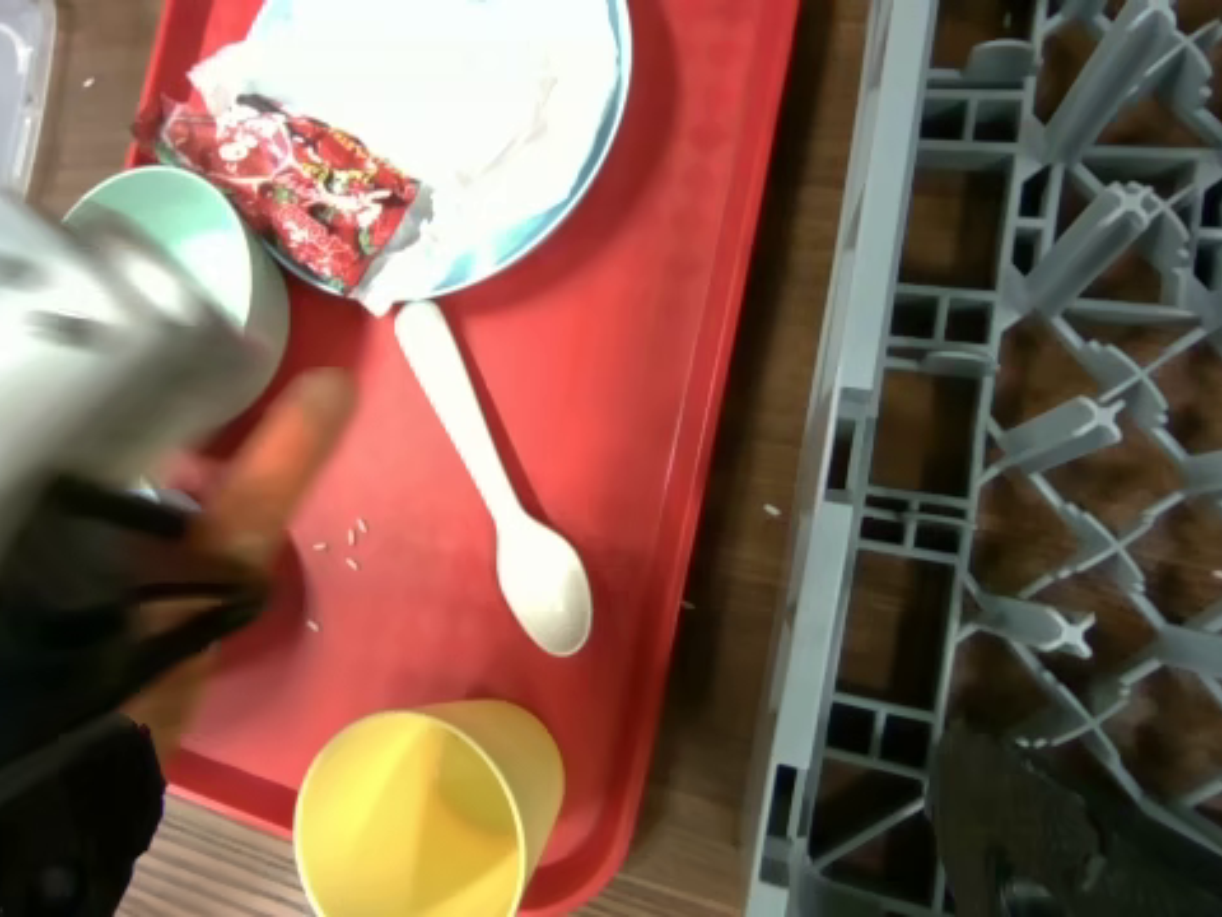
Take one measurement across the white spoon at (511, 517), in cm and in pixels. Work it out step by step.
Actual size ≈ 15.7 cm
Endpoints: (405, 304), (577, 648)
Size in pixels = √((577 − 405)² + (648 − 304)²) = 385 px
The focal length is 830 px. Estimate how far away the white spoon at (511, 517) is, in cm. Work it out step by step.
Distance = focal length × actual size / size in pixels = 830 × 15.7 / 385 = 33.8 cm
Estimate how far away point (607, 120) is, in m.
0.319
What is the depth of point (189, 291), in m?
0.151
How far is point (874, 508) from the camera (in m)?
0.284
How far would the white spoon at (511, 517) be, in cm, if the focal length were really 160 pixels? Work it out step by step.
Distance = focal length × actual size / size in pixels = 160 × 15.7 / 385 = 6.5 cm
